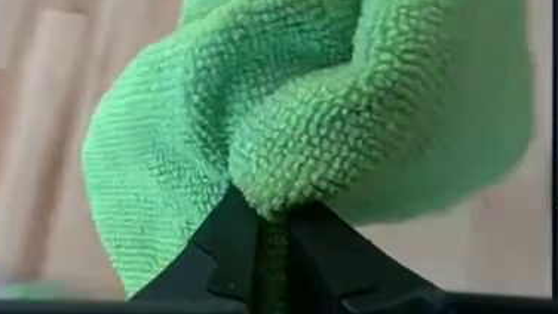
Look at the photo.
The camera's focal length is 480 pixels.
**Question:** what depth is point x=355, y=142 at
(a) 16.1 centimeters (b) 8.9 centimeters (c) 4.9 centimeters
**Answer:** b

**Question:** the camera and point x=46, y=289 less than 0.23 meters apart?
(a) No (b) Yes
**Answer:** a

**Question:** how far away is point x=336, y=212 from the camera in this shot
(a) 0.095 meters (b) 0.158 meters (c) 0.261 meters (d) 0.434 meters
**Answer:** a

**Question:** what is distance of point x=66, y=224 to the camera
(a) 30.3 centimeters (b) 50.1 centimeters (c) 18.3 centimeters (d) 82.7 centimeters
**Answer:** a

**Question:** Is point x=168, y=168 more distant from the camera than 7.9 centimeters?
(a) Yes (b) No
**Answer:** a

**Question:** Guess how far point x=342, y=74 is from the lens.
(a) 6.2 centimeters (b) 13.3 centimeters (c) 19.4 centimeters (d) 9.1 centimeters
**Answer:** d

